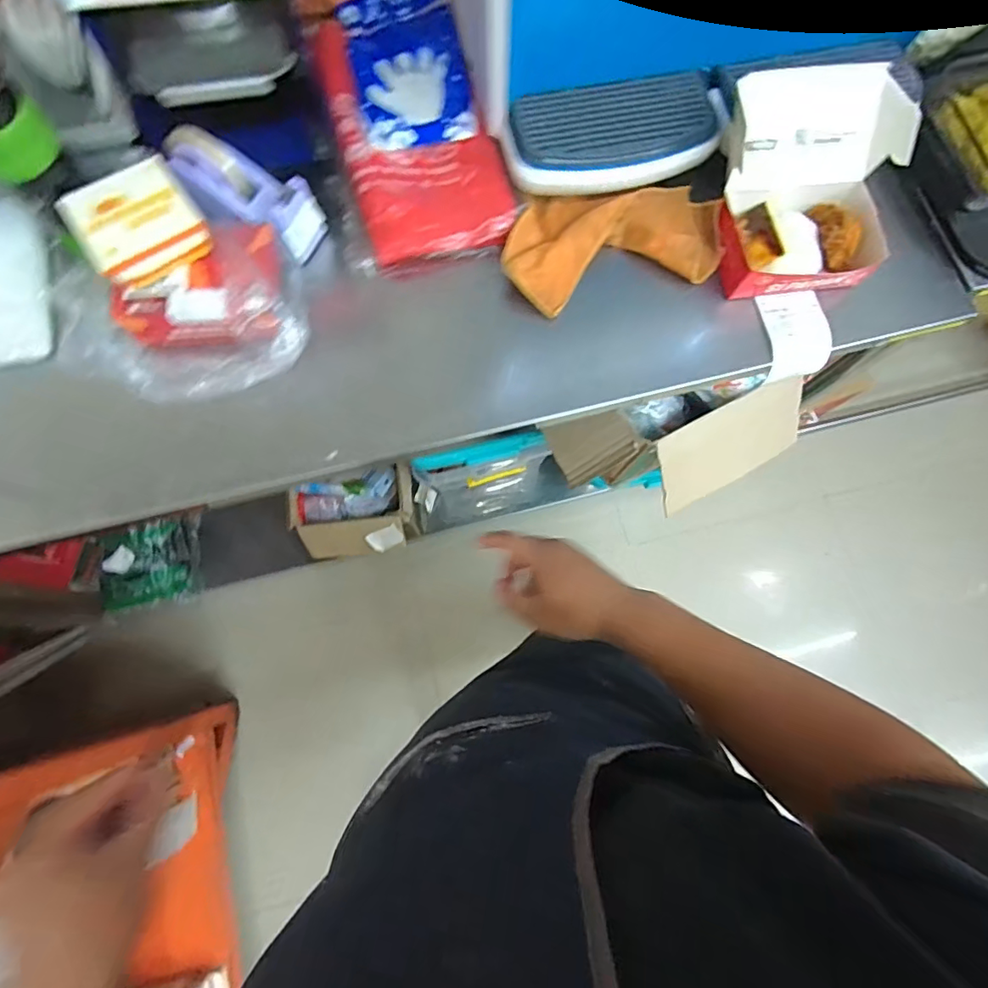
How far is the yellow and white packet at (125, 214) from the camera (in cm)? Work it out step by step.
Edge pixels: (84, 256), (191, 198)
Physical size ≈ 13.1 cm
Size in pixels = √((191 - 84)² + (256 - 198)²) = 122 px
Focal length ≈ 520 px
Distance = focal length × physical size / size in pixels = 520 × 13.1 / 122 = 55.8 cm
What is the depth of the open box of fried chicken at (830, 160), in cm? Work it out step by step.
Edge pixels: (819, 65), (819, 291)
Physical size ≈ 27.2 cm
Size in pixels = 291 - 65 = 226 px
Distance = focal length × physical size / size in pixels = 520 × 27.2 / 226 = 62.6 cm
